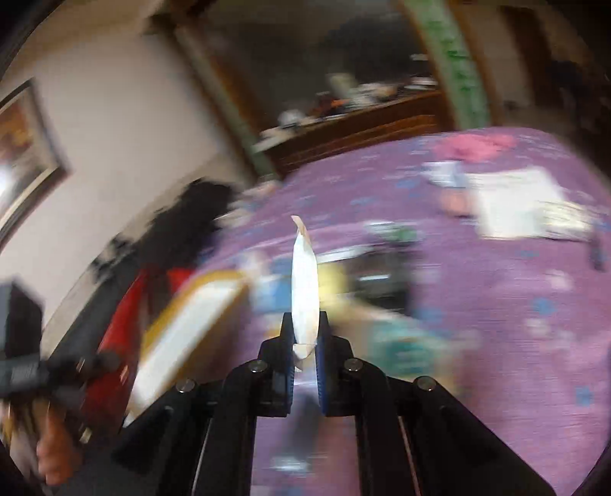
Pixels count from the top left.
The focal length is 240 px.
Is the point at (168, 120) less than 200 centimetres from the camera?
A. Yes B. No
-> A
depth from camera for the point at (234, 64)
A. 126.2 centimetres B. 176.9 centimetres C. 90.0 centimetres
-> A
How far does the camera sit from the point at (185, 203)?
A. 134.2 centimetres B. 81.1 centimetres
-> A
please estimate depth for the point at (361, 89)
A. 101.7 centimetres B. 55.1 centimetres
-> A
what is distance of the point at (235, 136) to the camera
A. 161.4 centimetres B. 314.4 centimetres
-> A
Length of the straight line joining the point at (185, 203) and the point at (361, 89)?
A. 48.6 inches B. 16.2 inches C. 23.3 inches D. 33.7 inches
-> A
